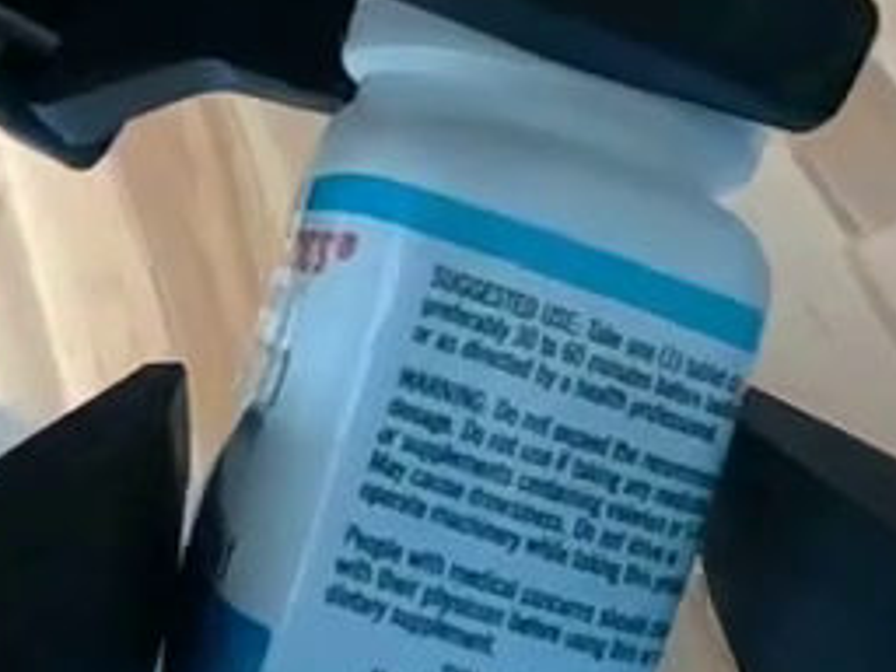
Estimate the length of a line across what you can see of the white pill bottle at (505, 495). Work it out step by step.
Real span ≈ 3.6 cm
Edges: (242, 417), (695, 551)
Apparent span = √((695 - 242)² + (551 - 417)²) = 472 px
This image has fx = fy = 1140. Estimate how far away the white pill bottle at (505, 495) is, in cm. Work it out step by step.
Depth = focal length × real span / apparent span = 1140 × 3.6 / 472 = 8.7 cm
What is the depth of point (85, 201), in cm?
52.7
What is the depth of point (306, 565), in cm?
7.9
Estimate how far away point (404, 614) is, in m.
0.080
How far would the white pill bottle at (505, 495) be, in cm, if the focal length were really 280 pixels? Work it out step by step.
Depth = focal length × real span / apparent span = 280 × 3.6 / 472 = 2.1 cm
